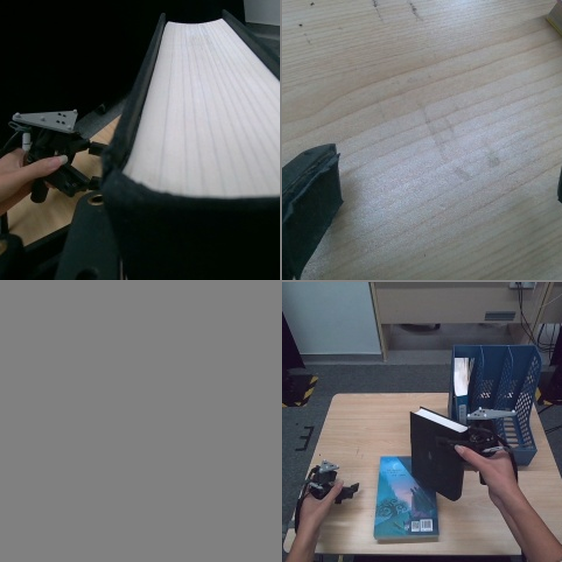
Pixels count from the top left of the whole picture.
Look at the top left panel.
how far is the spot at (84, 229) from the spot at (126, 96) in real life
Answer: Estimated: 174.4 centimeters.
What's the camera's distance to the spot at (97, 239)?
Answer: Roughly 6.7 centimeters.
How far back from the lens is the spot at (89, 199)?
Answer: The camera is 8.2 centimeters from the spot at (89, 199).
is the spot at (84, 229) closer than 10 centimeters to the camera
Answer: yes
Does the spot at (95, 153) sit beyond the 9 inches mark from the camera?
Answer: yes
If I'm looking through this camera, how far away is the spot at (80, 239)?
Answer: It's roughly 6.7 centimeters from the lens.
